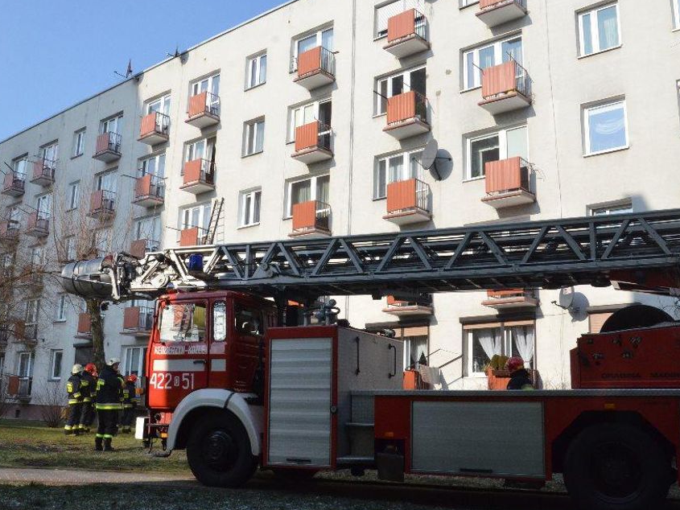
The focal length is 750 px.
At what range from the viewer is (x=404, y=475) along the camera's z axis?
9066 millimetres

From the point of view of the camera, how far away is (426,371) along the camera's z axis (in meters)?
20.9

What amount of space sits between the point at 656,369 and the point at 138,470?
7977 mm

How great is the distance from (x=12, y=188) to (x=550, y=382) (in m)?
30.9

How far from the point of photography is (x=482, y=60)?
22.8m

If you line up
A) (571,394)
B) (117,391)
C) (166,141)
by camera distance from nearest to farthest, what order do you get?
1. (571,394)
2. (117,391)
3. (166,141)

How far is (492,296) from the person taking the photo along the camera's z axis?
20502 mm

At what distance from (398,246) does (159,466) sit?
5.92m

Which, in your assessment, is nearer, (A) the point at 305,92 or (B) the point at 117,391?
(B) the point at 117,391

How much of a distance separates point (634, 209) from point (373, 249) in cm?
1049

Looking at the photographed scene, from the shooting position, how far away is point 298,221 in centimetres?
2496

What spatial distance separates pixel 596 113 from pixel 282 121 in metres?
11.3

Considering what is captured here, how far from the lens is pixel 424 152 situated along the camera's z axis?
22.4m

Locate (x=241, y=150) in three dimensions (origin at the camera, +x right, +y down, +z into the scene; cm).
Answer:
(-379, -398, 2849)

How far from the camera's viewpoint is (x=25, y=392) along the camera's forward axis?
35.6 m

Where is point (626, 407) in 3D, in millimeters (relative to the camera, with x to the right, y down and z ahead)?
(3010, 1607, 8112)

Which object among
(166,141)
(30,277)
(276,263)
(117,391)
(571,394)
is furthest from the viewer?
(166,141)

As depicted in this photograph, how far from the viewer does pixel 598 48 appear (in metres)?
20.6

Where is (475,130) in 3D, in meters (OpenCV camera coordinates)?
(3.95, -3.65, 22.32)

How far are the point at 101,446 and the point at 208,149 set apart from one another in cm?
1715

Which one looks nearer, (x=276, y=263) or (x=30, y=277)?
(x=276, y=263)

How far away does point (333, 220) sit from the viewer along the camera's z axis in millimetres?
24832

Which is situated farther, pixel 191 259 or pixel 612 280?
pixel 191 259
